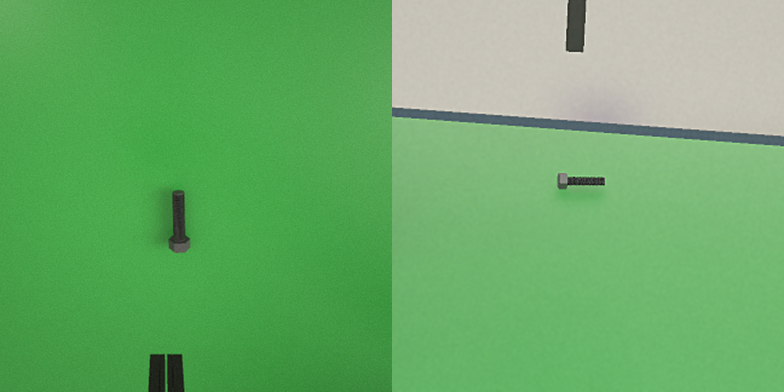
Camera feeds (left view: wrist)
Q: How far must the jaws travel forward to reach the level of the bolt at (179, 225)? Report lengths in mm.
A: 104 millimeters ahead.
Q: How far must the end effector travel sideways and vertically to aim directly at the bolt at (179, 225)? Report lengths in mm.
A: You'd go 9 millimeters to the right and 9 millimeters up.
